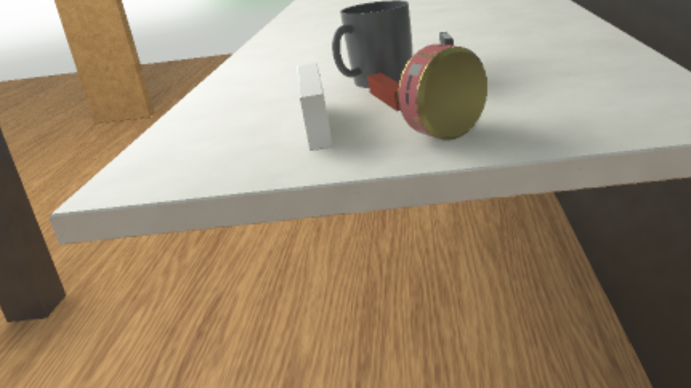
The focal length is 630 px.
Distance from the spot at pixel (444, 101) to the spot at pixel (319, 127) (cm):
12.3
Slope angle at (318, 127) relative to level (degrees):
90
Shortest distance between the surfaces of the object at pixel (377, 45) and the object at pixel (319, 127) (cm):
4.3
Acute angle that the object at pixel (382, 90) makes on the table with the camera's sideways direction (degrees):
73
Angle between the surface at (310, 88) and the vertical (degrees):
89
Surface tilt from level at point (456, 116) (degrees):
90
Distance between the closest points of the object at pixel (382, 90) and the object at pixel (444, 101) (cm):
8.2
